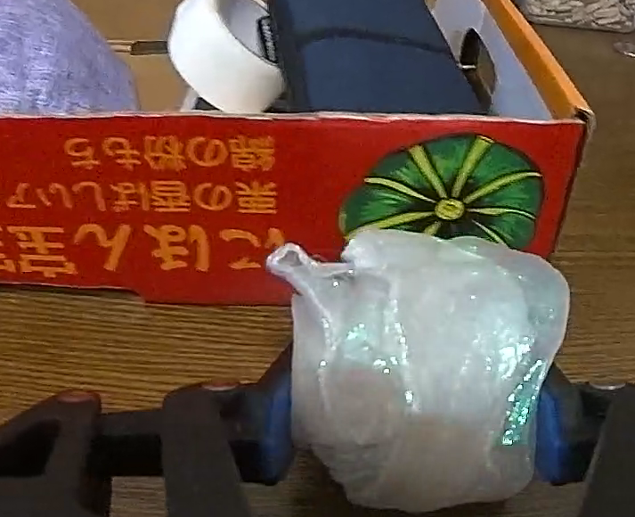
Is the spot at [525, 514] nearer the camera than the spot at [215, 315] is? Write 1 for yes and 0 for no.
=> 1
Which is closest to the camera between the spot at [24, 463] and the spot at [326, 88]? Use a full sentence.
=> In this photo, of the spot at [24, 463] and the spot at [326, 88], the one closer to the camera is the spot at [24, 463].
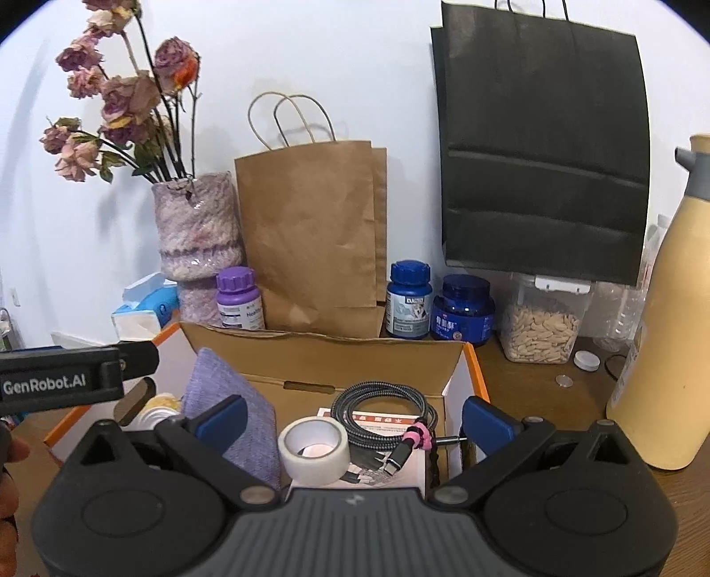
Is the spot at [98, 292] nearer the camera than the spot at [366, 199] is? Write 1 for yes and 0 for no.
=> 0
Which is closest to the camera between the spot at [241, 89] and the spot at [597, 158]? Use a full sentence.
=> In this photo, of the spot at [241, 89] and the spot at [597, 158], the one closer to the camera is the spot at [597, 158].
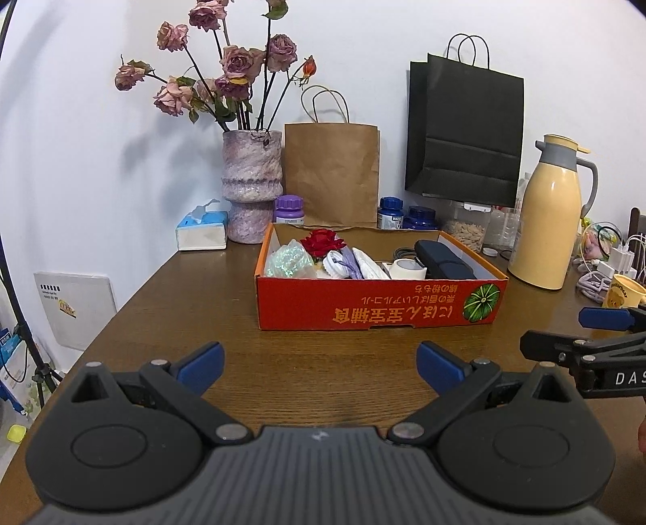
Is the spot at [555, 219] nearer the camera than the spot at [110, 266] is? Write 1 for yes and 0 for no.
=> 1
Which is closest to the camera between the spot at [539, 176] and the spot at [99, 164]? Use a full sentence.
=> In this photo, of the spot at [539, 176] and the spot at [99, 164], the one closer to the camera is the spot at [539, 176].
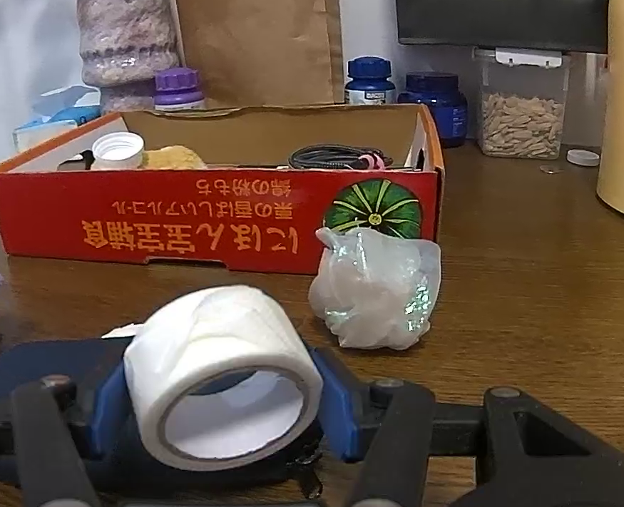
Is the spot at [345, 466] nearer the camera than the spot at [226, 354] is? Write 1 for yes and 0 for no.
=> 0
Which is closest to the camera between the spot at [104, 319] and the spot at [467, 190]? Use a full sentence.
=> In this photo, of the spot at [104, 319] and the spot at [467, 190], the one closer to the camera is the spot at [104, 319].
